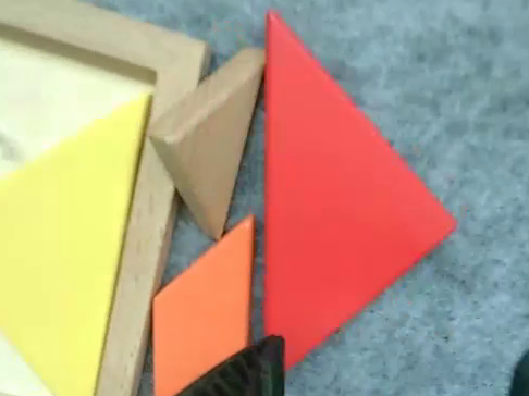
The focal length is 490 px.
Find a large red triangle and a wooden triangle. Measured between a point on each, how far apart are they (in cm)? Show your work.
Large red triangle: at (331, 225), depth ≈ 12.2 cm
Wooden triangle: at (211, 132), depth ≈ 11.1 cm
Gap across the image ≈ 3.4 cm
Depth gap = 12.2 - 11.1 = 1.1 cm
Total distance = sqrt(gap across the image^2 + depth gap^2) = sqrt(3.4^2 + 1.1^2) = 3.6 cm
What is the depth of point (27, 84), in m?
0.12
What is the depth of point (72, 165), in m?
0.12
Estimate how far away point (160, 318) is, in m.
0.13
